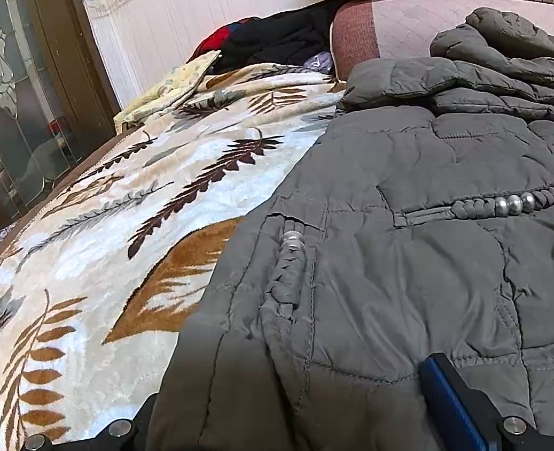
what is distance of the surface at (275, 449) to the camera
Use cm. 7.5 cm
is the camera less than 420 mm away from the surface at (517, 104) yes
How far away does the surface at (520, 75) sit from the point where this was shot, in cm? 24.5 cm
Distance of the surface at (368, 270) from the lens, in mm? 135 mm
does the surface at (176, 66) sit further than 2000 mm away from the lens no
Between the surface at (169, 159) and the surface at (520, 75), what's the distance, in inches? 16.3 in
